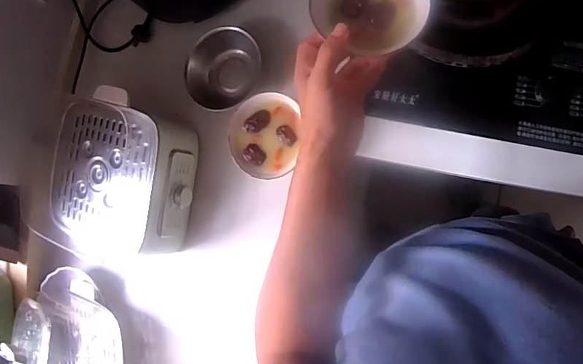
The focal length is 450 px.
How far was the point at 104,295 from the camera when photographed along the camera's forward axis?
819 mm

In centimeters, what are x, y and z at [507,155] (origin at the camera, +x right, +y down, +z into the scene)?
(33.4, -3.5, 63.8)

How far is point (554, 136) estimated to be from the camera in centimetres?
60.8

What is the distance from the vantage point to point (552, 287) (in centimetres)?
29.3

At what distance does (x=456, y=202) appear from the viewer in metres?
1.37

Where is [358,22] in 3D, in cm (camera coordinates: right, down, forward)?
(6.9, -17.0, 45.5)

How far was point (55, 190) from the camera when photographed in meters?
0.72

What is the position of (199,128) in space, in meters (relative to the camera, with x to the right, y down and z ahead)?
(-0.161, -0.088, 0.762)

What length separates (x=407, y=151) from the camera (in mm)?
642

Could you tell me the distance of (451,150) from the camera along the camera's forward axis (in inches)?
25.13

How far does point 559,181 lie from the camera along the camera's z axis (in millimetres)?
650

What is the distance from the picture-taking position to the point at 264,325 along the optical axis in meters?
0.43
